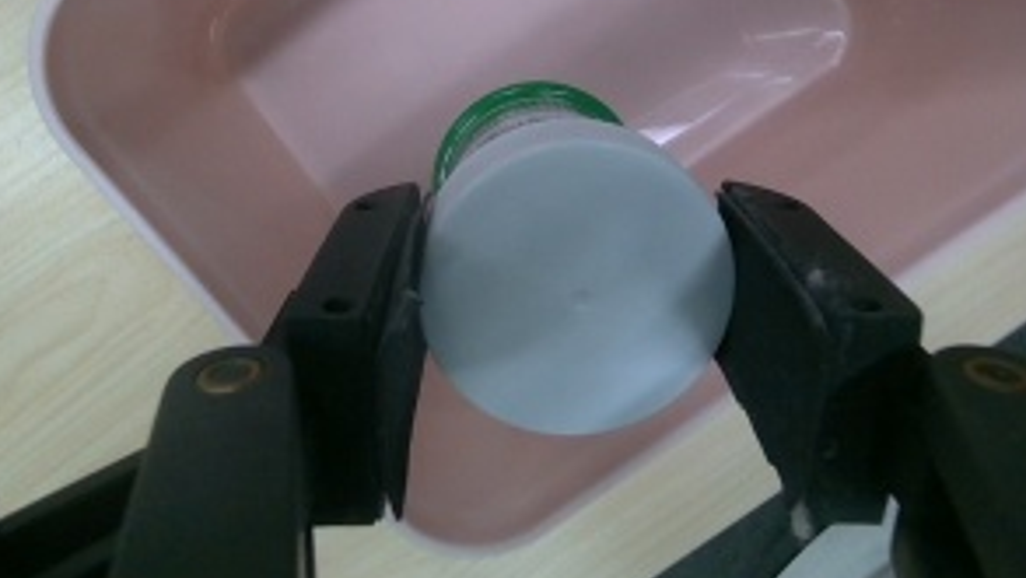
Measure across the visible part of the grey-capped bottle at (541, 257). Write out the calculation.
Physical span ≈ 3.8 cm
Edges: (425, 257), (733, 257)
Span in pixels = 733 - 425 = 308 px
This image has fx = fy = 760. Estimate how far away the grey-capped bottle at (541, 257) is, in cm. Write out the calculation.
Depth = focal length × physical span / span in pixels = 760 × 3.8 / 308 = 9.4 cm
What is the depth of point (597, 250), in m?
0.093
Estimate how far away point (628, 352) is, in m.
0.098
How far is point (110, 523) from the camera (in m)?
0.066
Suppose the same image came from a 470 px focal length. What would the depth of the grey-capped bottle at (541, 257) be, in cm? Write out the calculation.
Depth = focal length × physical span / span in pixels = 470 × 3.8 / 308 = 5.8 cm
